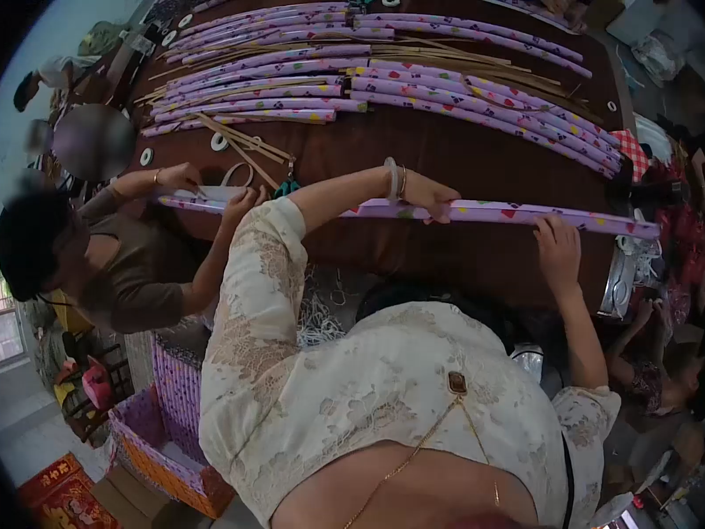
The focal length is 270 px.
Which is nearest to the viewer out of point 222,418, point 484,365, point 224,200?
point 222,418

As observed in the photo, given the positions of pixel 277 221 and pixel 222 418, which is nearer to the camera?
pixel 222 418

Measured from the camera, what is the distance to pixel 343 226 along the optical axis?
0.610m

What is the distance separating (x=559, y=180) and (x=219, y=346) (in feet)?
3.583

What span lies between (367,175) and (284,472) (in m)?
0.345

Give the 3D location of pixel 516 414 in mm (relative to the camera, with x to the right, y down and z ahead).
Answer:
(149, 138, 187)

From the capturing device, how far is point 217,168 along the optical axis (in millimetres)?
612

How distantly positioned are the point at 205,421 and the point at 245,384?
0.044 metres

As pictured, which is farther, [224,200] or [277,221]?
[224,200]

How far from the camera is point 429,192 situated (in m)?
0.384

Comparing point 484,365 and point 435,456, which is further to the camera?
point 484,365

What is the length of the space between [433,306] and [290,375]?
24.7cm

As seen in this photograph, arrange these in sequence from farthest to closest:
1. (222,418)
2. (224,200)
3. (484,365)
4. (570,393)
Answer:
(224,200) → (570,393) → (484,365) → (222,418)

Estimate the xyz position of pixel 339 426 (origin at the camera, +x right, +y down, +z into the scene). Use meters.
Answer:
(-0.011, 0.112, 0.164)

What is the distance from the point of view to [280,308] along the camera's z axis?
25.4cm

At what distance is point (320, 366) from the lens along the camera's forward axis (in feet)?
0.675

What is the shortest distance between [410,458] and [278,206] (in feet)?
0.980

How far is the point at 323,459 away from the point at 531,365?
35.11 inches

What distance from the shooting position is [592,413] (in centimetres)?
21.2

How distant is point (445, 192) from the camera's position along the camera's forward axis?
39.4cm

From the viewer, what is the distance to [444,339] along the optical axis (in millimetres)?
267

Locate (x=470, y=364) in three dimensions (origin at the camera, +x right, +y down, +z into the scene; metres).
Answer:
(0.119, 0.102, 0.244)

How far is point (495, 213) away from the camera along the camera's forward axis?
1.276 ft
